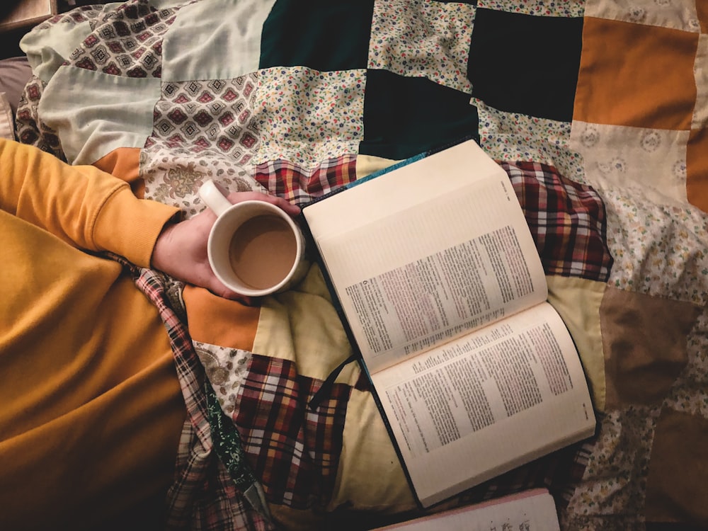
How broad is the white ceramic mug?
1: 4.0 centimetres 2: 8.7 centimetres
2

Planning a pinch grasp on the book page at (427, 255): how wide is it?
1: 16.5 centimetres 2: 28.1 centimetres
1

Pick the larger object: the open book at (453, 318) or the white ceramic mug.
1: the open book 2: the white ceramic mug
1

